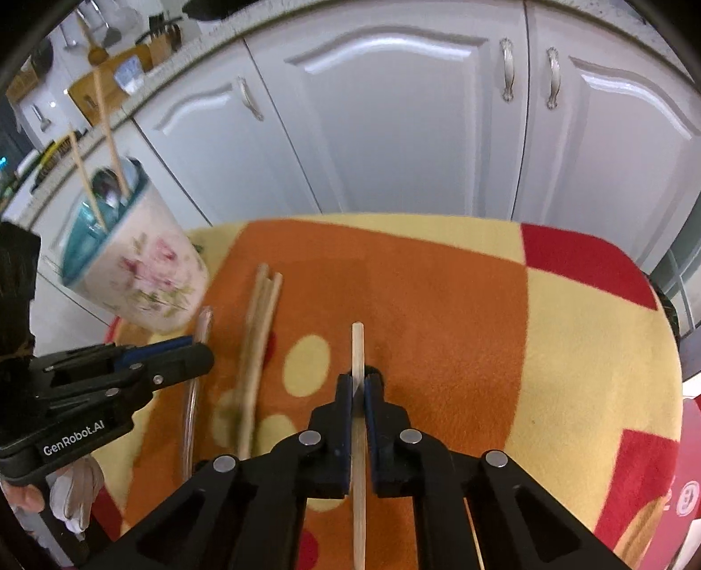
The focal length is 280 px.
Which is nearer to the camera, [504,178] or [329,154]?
[504,178]

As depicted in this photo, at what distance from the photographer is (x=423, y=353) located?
0.506 ft

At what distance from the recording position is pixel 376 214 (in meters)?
0.23

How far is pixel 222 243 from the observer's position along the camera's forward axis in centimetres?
27.3

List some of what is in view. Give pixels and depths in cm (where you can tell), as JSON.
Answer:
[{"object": "cup", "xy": [144, 273], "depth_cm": 16.8}, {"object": "single pale chopstick", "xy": [358, 349]}, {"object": "blanket", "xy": [573, 260], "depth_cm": 15.8}]

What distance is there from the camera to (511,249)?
17.7 centimetres

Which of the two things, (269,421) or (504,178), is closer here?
(269,421)

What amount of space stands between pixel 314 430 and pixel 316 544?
97 mm

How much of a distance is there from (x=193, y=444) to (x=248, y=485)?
0.14 metres

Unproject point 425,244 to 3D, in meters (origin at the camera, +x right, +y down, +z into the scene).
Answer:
(0.056, -0.031, 0.200)

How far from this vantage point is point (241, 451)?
0.14m

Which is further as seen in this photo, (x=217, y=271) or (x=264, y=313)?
(x=217, y=271)

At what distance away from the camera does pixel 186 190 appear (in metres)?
0.73

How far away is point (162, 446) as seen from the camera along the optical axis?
0.16 m

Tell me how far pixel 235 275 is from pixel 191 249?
0.05 m

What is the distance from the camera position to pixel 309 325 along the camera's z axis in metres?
0.18

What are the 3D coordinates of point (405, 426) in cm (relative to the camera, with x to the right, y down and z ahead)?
(1.9, 4.8, 8.3)

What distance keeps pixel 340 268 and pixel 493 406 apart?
14.2 centimetres
